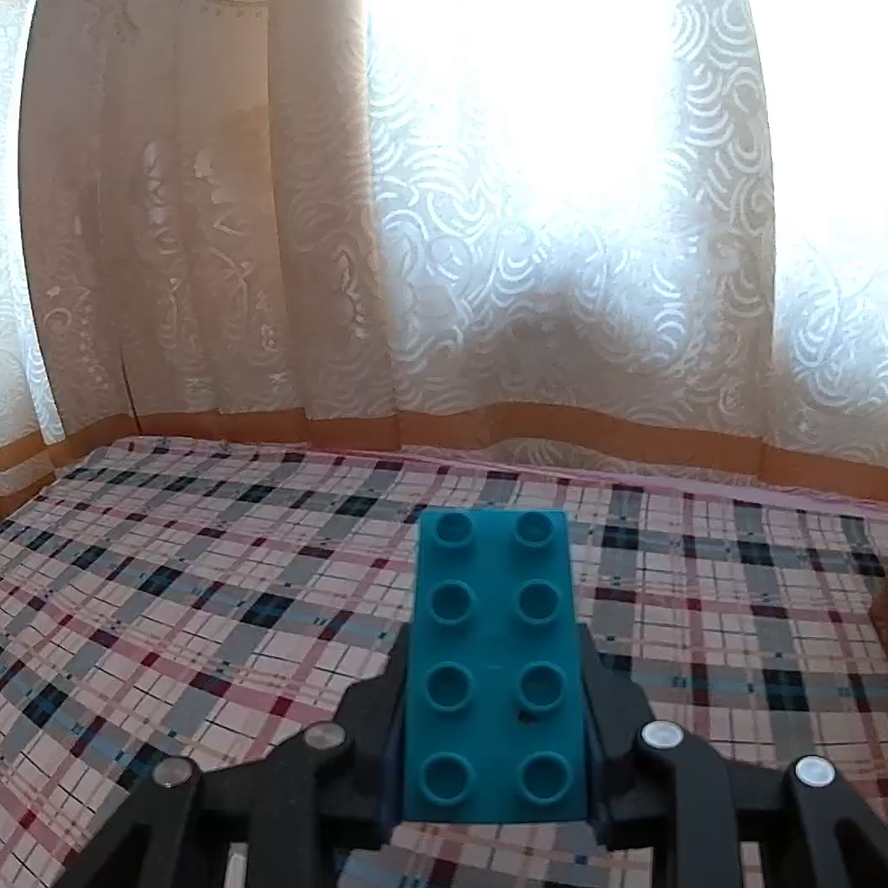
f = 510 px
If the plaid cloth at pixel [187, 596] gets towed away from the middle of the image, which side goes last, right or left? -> right
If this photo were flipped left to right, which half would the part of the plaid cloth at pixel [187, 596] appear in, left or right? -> right
